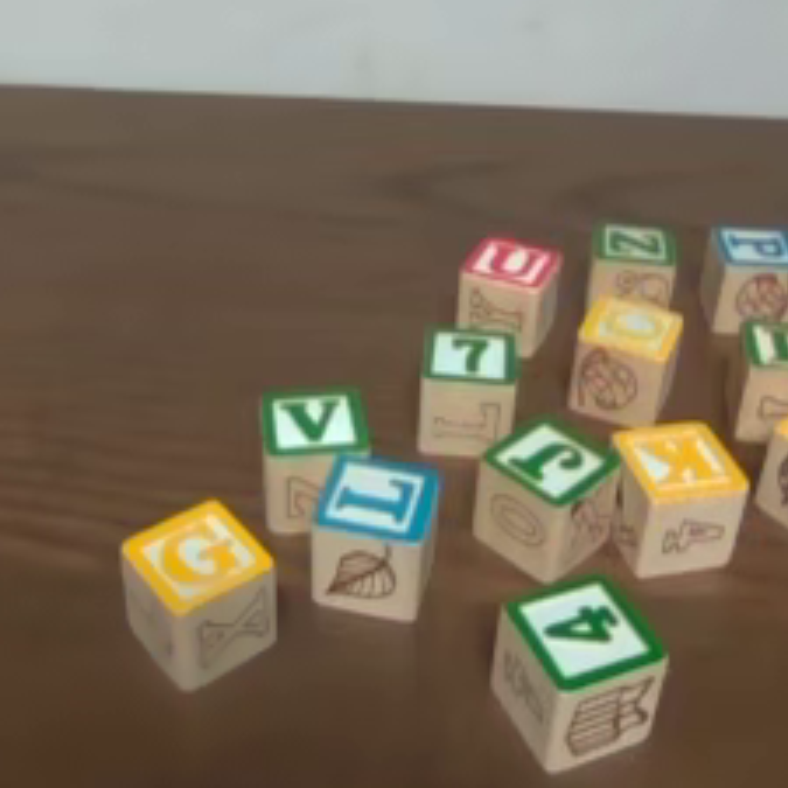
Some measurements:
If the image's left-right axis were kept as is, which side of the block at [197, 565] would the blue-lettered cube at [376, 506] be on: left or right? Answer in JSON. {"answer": "right"}
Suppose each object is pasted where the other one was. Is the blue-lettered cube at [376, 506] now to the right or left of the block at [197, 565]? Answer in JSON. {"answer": "left"}
